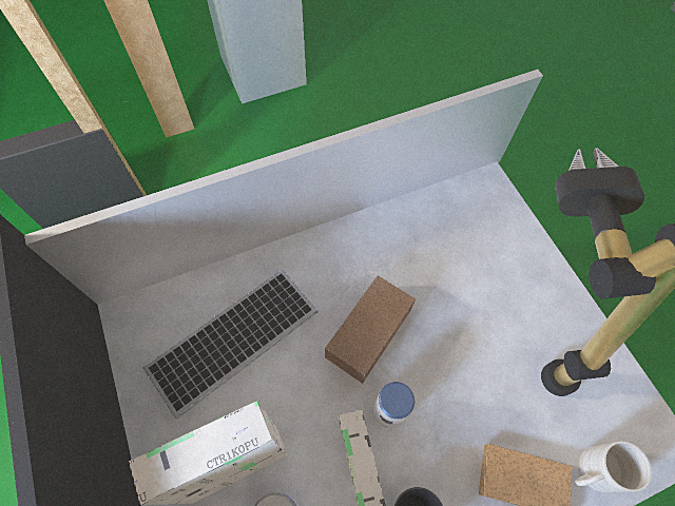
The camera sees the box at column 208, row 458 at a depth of 27.0 inches.
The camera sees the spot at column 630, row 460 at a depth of 35.7 inches.
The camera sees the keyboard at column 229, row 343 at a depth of 40.6 inches.
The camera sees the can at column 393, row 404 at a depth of 34.5 inches.
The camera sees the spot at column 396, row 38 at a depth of 102.5 inches.
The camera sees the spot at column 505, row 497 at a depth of 35.2 inches.
